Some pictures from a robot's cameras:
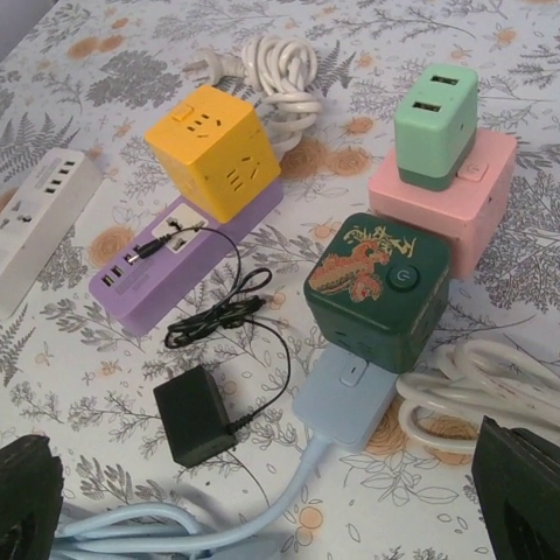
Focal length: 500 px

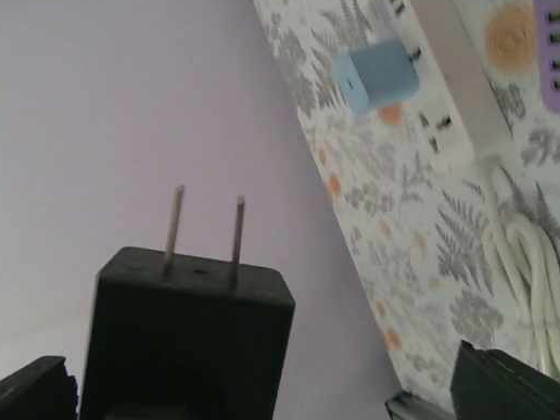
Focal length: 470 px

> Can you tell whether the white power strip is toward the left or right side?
right
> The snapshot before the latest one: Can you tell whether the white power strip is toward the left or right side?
left
